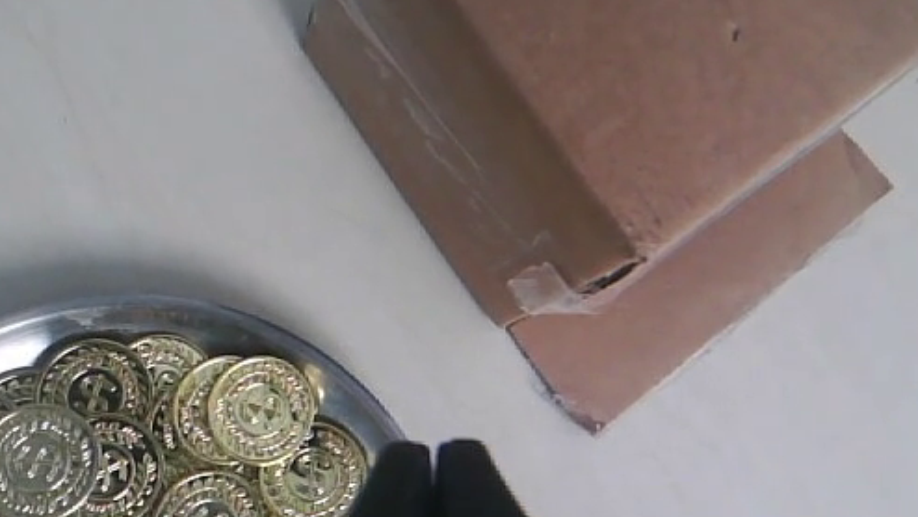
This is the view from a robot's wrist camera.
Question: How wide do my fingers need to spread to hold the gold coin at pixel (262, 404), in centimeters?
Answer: About 3.3cm across.

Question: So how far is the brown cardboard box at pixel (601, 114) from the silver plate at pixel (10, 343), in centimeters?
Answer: Somewhere around 18.6cm.

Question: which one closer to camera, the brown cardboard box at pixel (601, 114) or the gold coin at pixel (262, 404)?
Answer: The brown cardboard box sits closer.

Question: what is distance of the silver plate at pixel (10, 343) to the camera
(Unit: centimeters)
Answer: Close to 27.8cm.

